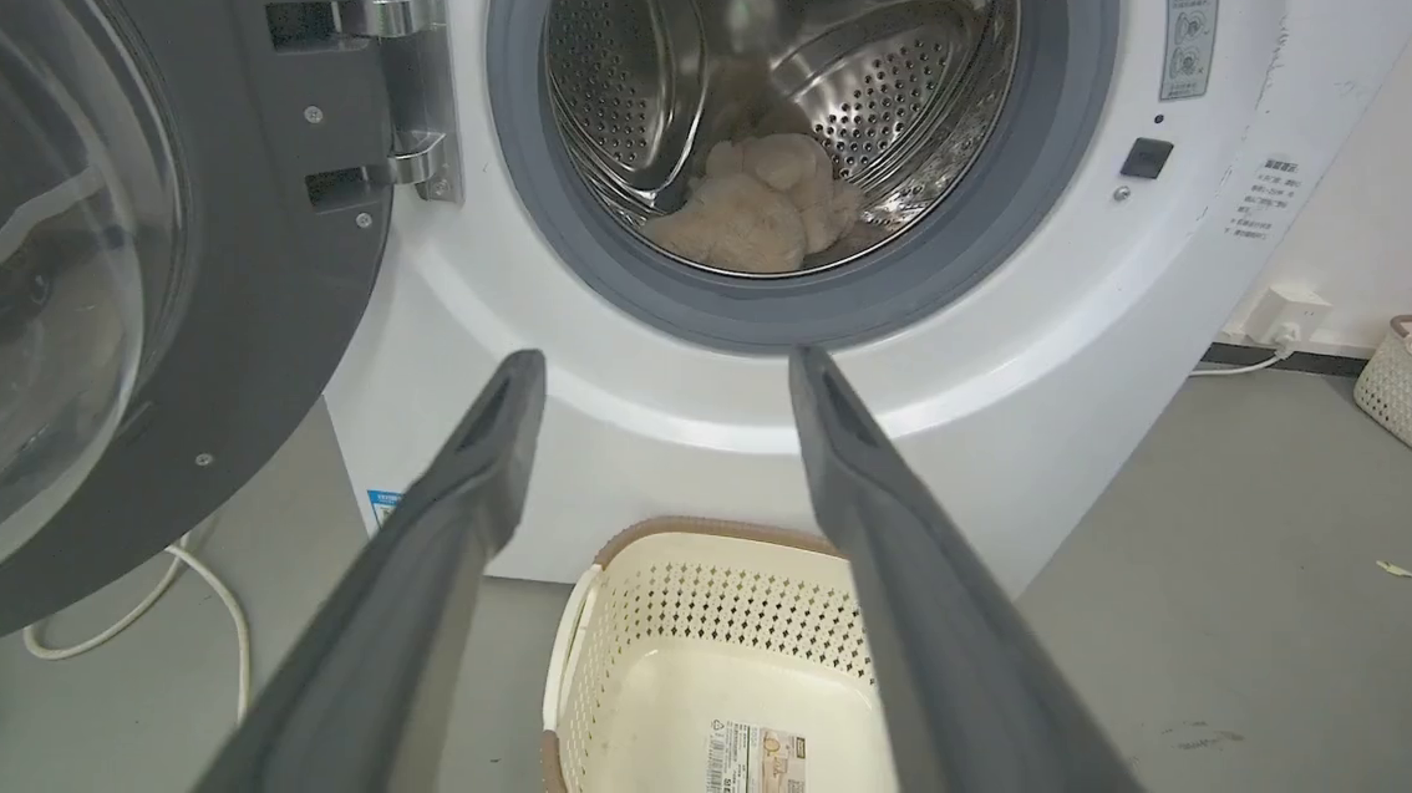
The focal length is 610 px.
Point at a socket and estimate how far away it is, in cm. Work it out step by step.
Position in the image: (1293, 309)
Opposite edges: (1267, 345), (1306, 288)
Span in pixels = √((1306 − 1267)² + (345 − 288)²) = 69 px
Actual span ≈ 10.9 cm
Distance = focal length × actual span ÷ span in pixels = 610 × 10.9 ÷ 69 = 96.4 cm
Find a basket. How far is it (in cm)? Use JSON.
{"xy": [711, 695], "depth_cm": 52.8}
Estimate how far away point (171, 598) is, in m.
0.555
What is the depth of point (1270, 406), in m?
0.952
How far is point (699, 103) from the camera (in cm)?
69.9
